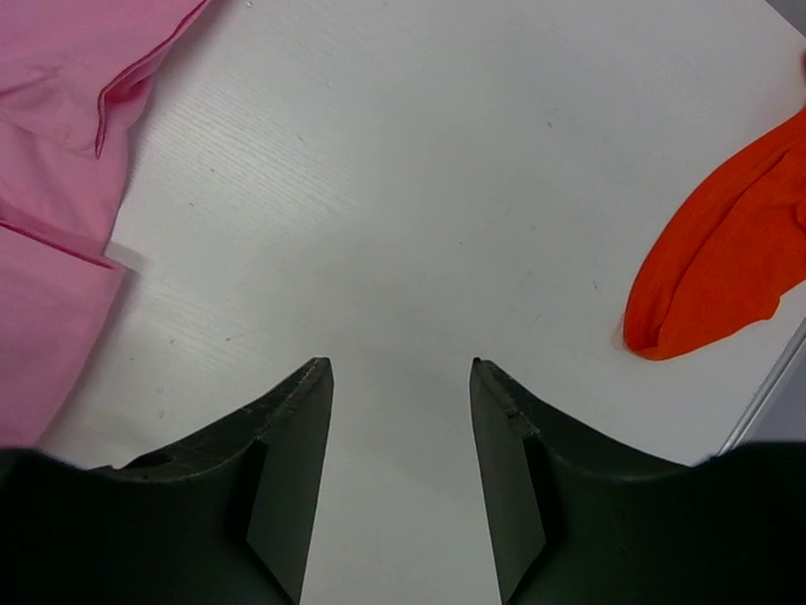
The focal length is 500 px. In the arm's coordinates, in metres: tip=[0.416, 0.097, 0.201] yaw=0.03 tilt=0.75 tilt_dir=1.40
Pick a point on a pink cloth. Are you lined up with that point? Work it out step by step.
Pink cloth: pixel (79, 59)
Where the gripper would land if lowered straight down: (350, 296)
Gap right in the image: about -0.158 m
Gap up in the image: about 0.146 m
Image right, in the arm's axes = (cos(yaw), sin(yaw)) = (cos(0.03), sin(0.03)) = (1.000, 0.030)
Image up, in the arm's axes = (-sin(yaw), cos(yaw)) = (-0.030, 1.000)
Move = gap right * image right + gap up * image up = -0.158 * (1.000, 0.030) + 0.146 * (-0.030, 1.000) = (-0.162, 0.141) m
New position = tip + move = (0.416, 0.097) + (-0.162, 0.141) = (0.254, 0.238) m
Length of the move = sqrt((-0.162)^2 + 0.141^2) = 0.215 m
Lined up (within 0.02 m)? 0.215 >= 0.02, so no
